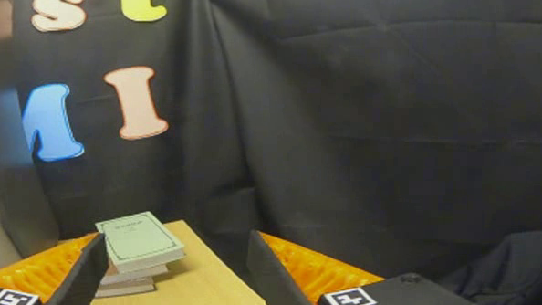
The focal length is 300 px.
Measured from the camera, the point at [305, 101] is 85 cm away.
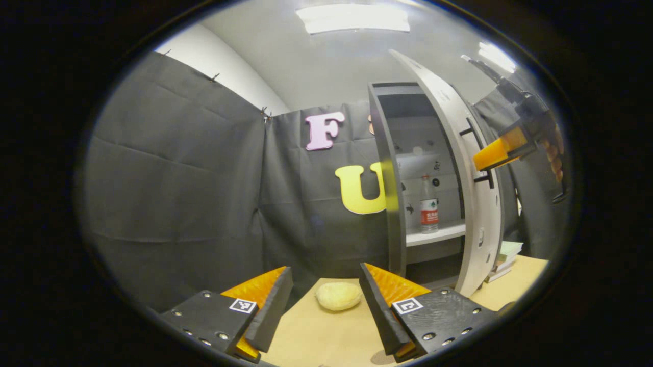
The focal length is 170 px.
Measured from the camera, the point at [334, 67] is 157 cm away.
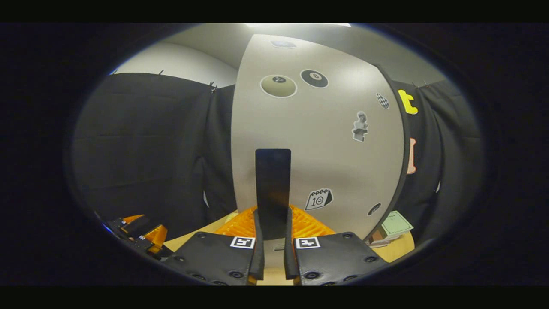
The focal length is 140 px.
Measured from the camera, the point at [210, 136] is 84 cm away.
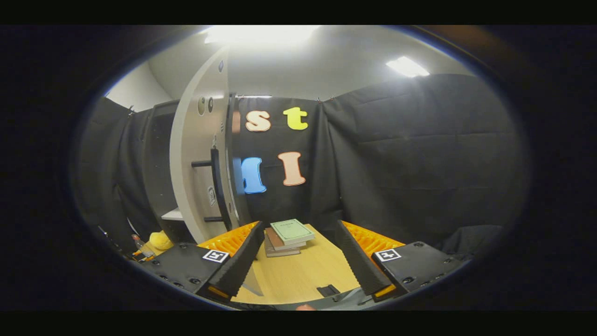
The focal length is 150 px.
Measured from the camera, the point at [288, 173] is 107 cm away.
